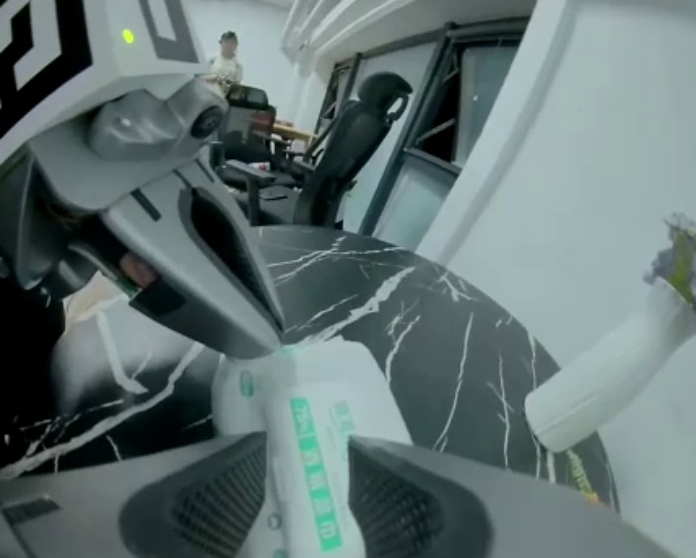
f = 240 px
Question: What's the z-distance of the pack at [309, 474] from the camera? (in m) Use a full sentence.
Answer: By my estimate, the pack at [309, 474] is 0.098 meters from the camera.

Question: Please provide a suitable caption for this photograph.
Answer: Robotic grippers handle a white package with green markings at a round, marble-patterned table.

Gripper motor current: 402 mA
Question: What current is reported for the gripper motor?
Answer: The reported gripper motor current is 402 mA.

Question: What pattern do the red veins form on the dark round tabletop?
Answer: The veins on the dark tabletop are white rather than red, and they form an irregular, marble-like pattern.

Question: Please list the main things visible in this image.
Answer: Robotic grippers, package, table, white vase, office chairs, person

